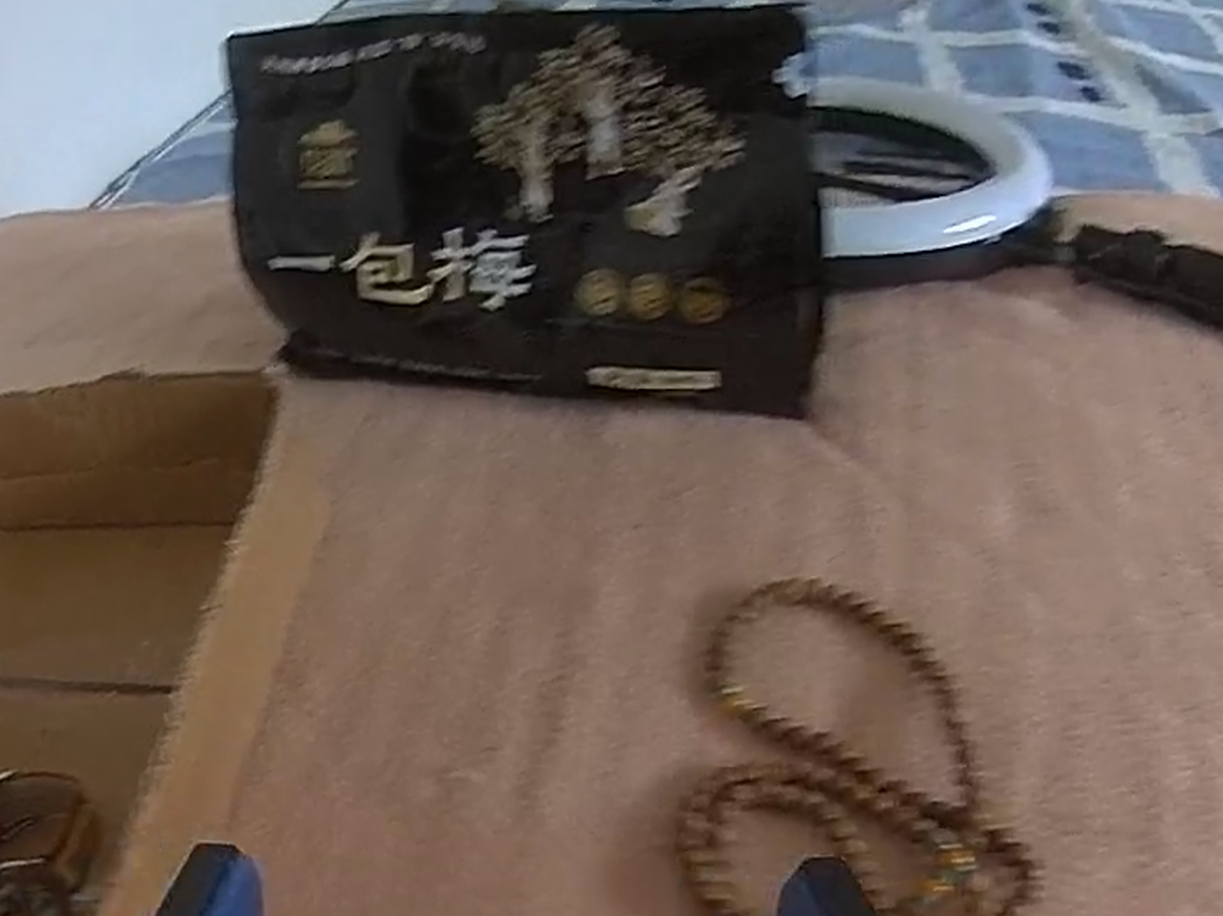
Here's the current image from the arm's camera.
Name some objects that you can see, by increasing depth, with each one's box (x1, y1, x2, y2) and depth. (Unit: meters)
- black snack bag: [226, 7, 824, 415]; 0.369 m
- white ring light: [809, 77, 1053, 273]; 0.426 m

